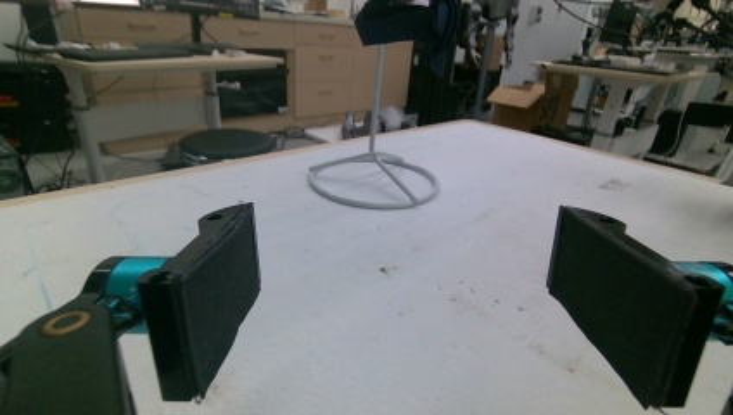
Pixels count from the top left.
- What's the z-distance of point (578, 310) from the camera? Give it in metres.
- The depth is 0.092 m.
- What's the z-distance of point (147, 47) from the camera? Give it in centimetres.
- 151.9 cm or so.
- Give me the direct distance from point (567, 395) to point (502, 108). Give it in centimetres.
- Looks like 234.1 cm.
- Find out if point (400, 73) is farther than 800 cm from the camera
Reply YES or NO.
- NO
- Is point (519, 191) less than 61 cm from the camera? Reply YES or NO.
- YES
